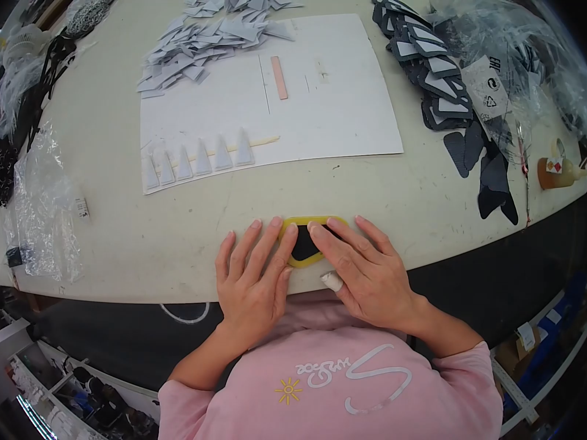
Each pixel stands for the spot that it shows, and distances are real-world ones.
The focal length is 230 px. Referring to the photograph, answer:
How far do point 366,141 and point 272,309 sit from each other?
0.237 metres

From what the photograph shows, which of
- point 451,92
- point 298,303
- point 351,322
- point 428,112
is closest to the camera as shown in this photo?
point 451,92

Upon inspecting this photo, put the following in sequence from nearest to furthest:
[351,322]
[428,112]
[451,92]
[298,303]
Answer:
[451,92]
[428,112]
[351,322]
[298,303]

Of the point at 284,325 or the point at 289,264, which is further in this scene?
the point at 284,325

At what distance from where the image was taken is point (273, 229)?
26.2cm

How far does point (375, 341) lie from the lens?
0.759 feet

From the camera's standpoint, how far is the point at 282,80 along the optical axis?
25.7 cm

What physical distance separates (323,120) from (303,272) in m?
0.193

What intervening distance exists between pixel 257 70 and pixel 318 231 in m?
0.229

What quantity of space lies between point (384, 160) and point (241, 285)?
0.234m

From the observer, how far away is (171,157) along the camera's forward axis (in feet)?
0.886

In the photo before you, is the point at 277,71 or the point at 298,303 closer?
the point at 277,71

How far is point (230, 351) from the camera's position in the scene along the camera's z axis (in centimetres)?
26.7

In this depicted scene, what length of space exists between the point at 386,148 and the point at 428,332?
0.254 metres

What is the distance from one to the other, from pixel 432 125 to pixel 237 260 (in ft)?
1.018

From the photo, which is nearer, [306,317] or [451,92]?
[451,92]

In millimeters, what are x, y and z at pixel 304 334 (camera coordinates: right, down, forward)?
(16, 154, 274)

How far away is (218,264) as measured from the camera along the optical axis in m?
0.263

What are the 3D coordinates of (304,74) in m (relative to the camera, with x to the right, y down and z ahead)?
(0.017, -0.194, 0.255)

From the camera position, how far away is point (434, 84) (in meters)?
0.206

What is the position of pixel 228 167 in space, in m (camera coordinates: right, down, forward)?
(-0.081, -0.066, 0.270)

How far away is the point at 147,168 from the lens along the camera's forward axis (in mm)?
273

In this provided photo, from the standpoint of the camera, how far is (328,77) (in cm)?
25.4
